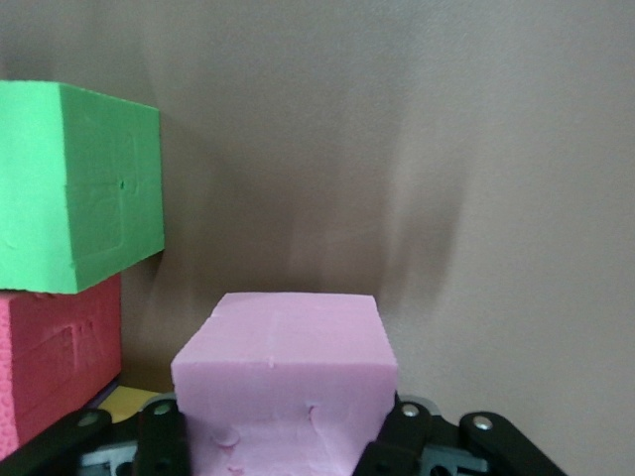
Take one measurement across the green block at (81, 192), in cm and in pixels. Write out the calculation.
True size ≈ 6.1 cm
Endpoints: (81, 89), (81, 290)
Size in pixels = 290 - 89 = 201 px
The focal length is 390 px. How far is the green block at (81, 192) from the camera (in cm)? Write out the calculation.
Depth = focal length · true size / size in pixels = 390 · 6.1 / 201 = 11.8 cm
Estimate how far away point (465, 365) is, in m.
0.176
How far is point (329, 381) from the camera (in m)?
0.104
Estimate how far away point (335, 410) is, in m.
0.107
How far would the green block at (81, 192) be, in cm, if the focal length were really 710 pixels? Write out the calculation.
Depth = focal length · true size / size in pixels = 710 · 6.1 / 201 = 21.5 cm
